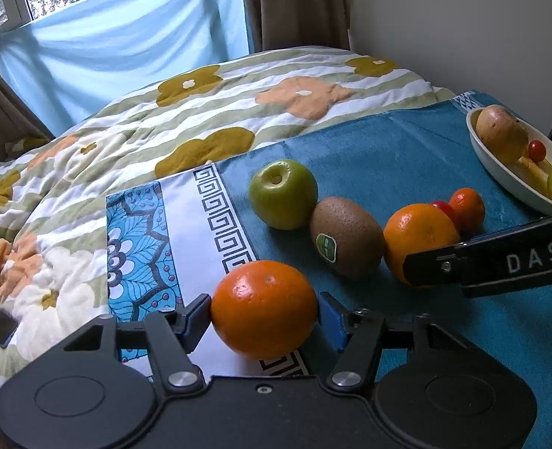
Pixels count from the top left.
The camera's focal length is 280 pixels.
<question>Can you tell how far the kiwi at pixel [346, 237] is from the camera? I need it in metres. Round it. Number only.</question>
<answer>0.17</answer>
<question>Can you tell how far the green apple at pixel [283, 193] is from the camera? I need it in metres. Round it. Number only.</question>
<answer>0.20</answer>
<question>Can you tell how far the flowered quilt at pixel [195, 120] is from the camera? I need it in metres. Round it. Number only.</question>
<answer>0.76</answer>
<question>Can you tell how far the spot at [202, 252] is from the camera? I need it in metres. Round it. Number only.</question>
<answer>0.22</answer>
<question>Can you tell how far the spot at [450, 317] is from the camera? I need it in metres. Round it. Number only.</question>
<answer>0.16</answer>
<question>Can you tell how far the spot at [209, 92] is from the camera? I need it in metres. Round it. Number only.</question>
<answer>0.88</answer>
